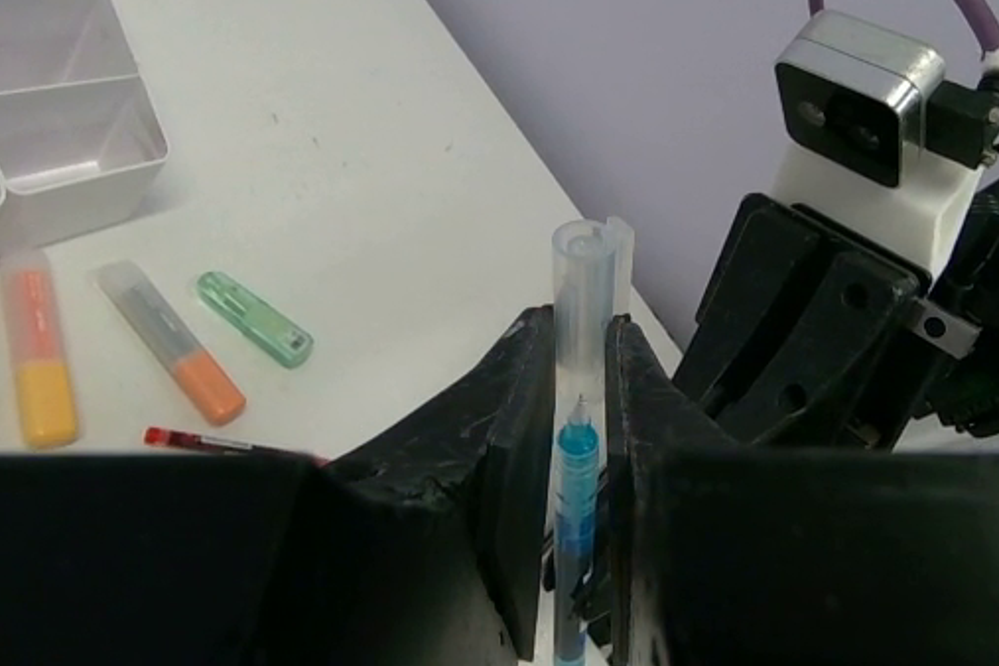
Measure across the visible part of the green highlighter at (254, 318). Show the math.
True size: about 8.7 cm
Edge pixels: (199, 277), (306, 357)
Size in pixels = sqrt((306 - 199)^2 + (357 - 277)^2) = 134 px
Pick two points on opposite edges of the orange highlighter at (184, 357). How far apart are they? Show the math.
True size: about 12.2 cm
Edge pixels: (110, 265), (233, 419)
Size in pixels = sqrt((233 - 110)^2 + (419 - 265)^2) = 197 px
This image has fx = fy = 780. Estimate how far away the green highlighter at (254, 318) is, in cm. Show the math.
Distance from the camera = focal length * true size / size in pixels = 780 * 8.7 / 134 = 50.6 cm
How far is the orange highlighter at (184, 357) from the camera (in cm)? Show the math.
Distance from the camera = focal length * true size / size in pixels = 780 * 12.2 / 197 = 48.3 cm
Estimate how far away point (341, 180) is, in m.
0.648
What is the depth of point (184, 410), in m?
0.462
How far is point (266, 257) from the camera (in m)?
0.559
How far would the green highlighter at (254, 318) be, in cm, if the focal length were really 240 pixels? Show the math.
Distance from the camera = focal length * true size / size in pixels = 240 * 8.7 / 134 = 15.6 cm
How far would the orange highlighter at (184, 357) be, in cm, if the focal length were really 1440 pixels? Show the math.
Distance from the camera = focal length * true size / size in pixels = 1440 * 12.2 / 197 = 89.2 cm
